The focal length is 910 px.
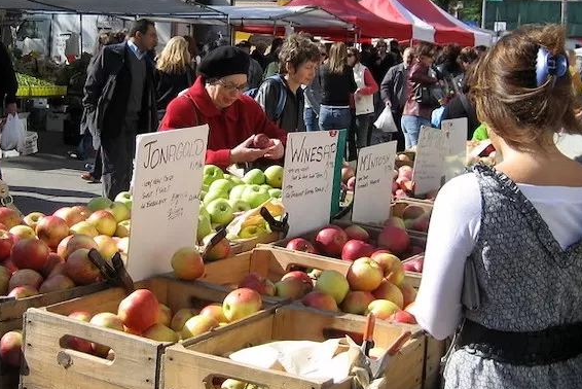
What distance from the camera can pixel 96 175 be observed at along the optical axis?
408 inches

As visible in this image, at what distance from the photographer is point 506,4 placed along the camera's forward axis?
5844 centimetres

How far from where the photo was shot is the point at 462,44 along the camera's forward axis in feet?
69.7

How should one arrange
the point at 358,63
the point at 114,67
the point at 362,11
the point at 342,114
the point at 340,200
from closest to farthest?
the point at 340,200 → the point at 114,67 → the point at 342,114 → the point at 358,63 → the point at 362,11

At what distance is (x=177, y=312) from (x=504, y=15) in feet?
194

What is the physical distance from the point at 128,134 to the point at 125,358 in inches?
243

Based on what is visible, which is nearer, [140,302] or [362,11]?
[140,302]

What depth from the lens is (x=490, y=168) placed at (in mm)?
1908

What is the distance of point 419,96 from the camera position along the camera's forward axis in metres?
11.6

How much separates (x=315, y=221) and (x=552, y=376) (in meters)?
1.66

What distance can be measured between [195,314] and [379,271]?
0.59 metres

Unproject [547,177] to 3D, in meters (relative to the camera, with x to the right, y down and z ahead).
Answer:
(0.54, -0.04, 1.91)

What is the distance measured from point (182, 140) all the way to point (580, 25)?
6178 cm

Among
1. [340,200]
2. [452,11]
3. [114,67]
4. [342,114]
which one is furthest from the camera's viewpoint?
[452,11]

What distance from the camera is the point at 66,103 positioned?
1508 centimetres

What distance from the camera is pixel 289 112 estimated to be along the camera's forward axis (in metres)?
7.36

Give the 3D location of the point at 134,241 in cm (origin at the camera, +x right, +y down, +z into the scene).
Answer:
(-44, 13, 253)

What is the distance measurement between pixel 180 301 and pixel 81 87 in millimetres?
13010

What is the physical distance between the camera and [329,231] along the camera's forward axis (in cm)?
328

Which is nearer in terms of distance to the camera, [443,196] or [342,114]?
[443,196]

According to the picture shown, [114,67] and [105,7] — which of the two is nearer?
[114,67]

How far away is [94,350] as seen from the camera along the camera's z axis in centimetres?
218

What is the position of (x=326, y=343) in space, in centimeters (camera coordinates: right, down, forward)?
(8, 34, 209)
